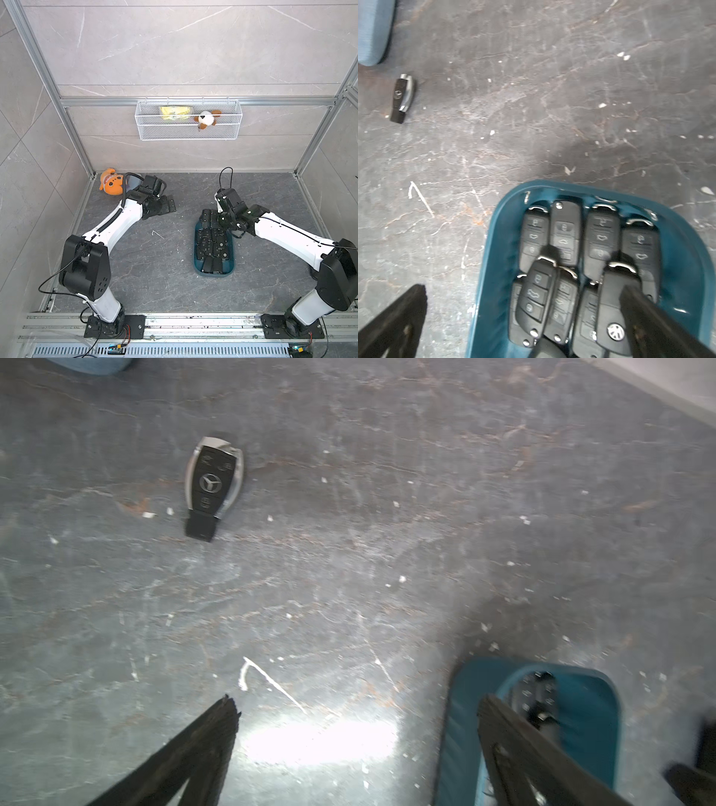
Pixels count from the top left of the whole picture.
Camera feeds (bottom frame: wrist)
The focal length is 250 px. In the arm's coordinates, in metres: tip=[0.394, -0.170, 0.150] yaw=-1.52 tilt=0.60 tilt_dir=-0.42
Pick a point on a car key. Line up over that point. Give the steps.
Car key: pixel (213, 486)
Going straight down, the gripper lands at: (312, 643)
Offset right in the picture ~ -0.077 m
Offset up in the picture ~ 0.118 m
Picture right, in the arm's axes = (cos(yaw), sin(yaw)) = (cos(-1.52), sin(-1.52)) = (0.051, -0.999)
Picture up, in the arm's axes = (-sin(yaw), cos(yaw)) = (0.999, 0.051)
Move = offset right * picture right + offset up * picture up = -0.077 * (0.051, -0.999) + 0.118 * (0.999, 0.051) = (0.114, 0.083) m
Goal = tip + move = (0.394, -0.170) + (0.114, 0.083) = (0.508, -0.087) m
Length of the move = sqrt(0.114**2 + 0.083**2) = 0.141 m
Already lined up (within 0.02 m)? 0.141 >= 0.02, so no
